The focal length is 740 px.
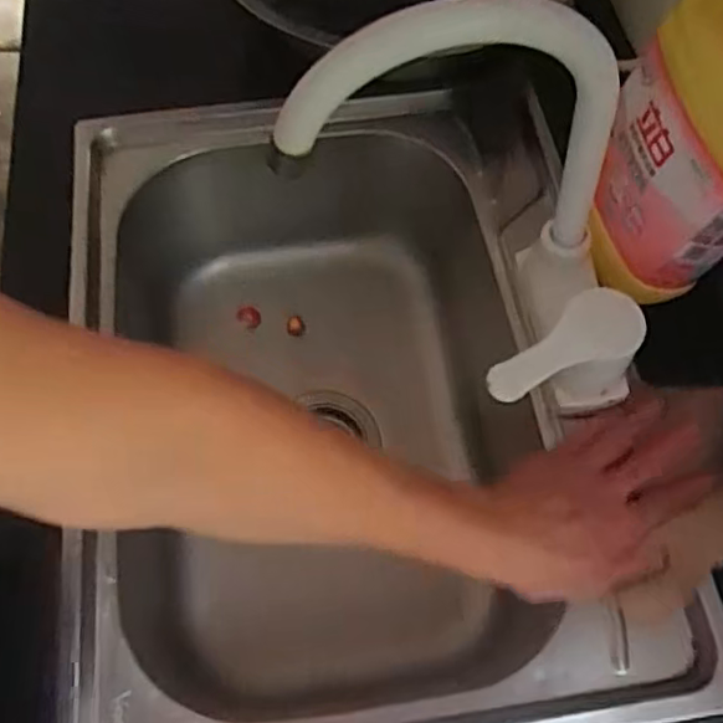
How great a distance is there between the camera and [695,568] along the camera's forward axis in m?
0.47

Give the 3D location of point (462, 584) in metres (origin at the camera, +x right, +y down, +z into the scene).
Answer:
(0.084, 0.185, 0.635)

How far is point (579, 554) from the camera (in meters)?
0.46

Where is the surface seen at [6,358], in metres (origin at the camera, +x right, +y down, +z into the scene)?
(-0.125, -0.001, 0.254)

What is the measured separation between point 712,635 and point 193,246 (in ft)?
1.79

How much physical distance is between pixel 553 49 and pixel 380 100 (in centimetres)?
32.9

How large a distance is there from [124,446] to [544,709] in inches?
12.45

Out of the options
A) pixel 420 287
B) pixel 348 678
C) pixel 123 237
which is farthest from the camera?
pixel 420 287

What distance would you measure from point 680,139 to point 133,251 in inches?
19.49

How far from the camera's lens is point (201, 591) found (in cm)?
63.8

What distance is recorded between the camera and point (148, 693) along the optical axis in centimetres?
46.7

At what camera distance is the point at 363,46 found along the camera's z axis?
0.32 metres

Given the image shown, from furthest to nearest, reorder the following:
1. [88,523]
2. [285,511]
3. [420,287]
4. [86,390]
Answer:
[420,287]
[285,511]
[88,523]
[86,390]

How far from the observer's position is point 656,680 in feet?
1.57

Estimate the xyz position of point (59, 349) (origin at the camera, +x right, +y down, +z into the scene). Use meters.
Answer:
(-0.115, -0.005, 0.275)

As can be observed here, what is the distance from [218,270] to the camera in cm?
75.2

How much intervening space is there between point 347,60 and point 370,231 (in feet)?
1.40

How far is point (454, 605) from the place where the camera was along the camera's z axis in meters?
0.63

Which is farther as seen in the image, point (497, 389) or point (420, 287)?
point (420, 287)

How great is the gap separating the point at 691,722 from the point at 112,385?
1.292 feet

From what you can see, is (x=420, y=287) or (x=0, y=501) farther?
(x=420, y=287)

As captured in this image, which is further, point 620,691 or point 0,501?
point 620,691

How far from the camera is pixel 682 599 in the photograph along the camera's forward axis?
48.3cm
